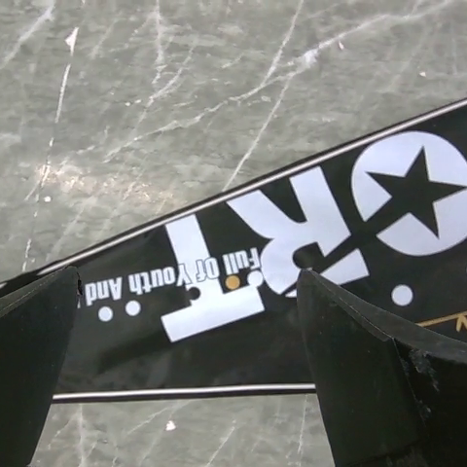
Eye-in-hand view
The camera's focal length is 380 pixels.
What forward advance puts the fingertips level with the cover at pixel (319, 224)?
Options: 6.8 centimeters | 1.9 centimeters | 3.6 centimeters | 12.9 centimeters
12.9 centimeters

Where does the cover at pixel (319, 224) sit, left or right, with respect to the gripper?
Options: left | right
right

